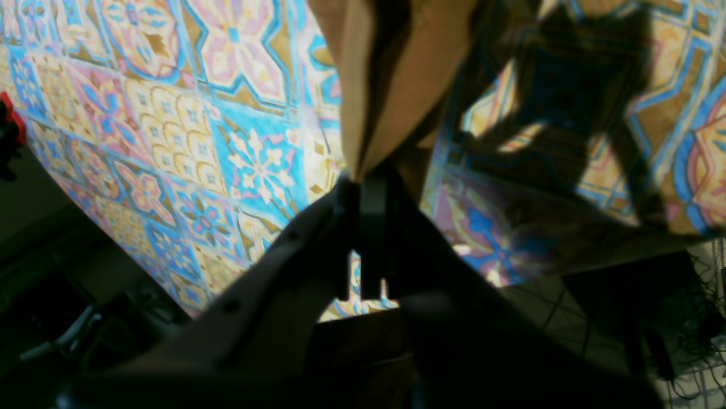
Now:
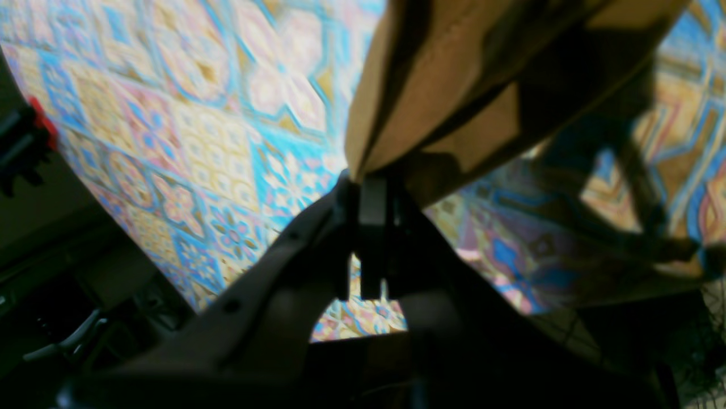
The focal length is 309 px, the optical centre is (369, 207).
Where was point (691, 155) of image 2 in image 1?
[677, 100]
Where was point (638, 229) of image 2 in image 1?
[620, 188]
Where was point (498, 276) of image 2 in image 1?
[474, 247]
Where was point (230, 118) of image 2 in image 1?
[186, 93]
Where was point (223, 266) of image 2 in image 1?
[198, 254]
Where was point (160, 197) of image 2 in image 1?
[126, 186]
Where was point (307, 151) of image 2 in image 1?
[269, 125]
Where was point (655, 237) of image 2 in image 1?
[638, 195]
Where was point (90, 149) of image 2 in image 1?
[53, 139]
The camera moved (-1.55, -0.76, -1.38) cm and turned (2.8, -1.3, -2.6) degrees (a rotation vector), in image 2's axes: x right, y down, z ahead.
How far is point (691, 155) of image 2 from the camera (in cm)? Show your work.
Match in image 1: (677, 100)
Lens distortion: small
With the camera's turn undone = (677, 100) rotated by (-2.8, 1.3, 2.6) degrees = (691, 129)
Parallax in y = 129 - 155 = -26 px
Pixels from centre = 129 - 207 = -78 px
Depth = (focal length * move down - pixels from centre * move ahead) / parallax = (309 * (-0.76) - (-78) * (-1.38)) / (-26) = (-234.84 - 107.64) / (-26) = -342.48 / (-26) = 13.2 cm
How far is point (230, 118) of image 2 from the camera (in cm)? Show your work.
Match in image 1: (186, 93)
Lens distortion: small
With the camera's turn undone = (186, 93) rotated by (-2.8, 1.3, 2.6) degrees = (203, 103)
Parallax in x = 203 - 230 = -27 px
Pixels from centre = 203 - 369 = -166 px
Depth = (focal length * move right - pixels from centre * move ahead) / parallax = (309 * (-1.55) - (-166) * (-1.38)) / (-27) = (-478.95 - 229.08) / (-27) = -708.03 / (-27) = 26.2 cm
